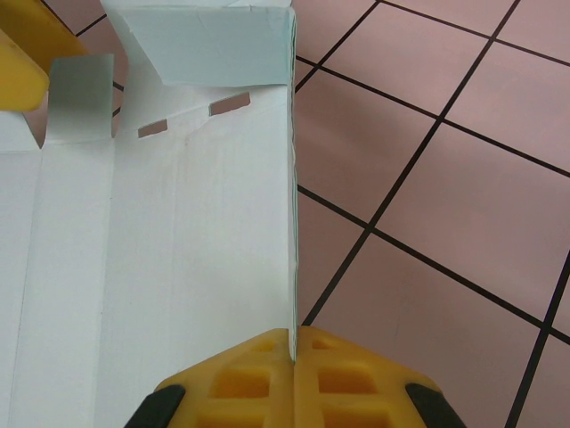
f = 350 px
> Distance from the card seen at (178,232) to the surface at (264,24)?
8.7 centimetres
> What distance is the surface at (264,24) from the camera at?
13.3 centimetres
> does the card seen at (178,232) exceed 30 centimetres in distance from the camera
True or false?
false
> How much distance separates the camera from the surface at (147,262)?
14.2 centimetres
> How much distance separates the camera from the surface at (270,366)?
7.0 centimetres
> Please tell me the depth of the surface at (391,216) as seen from the camera.
20.8 centimetres
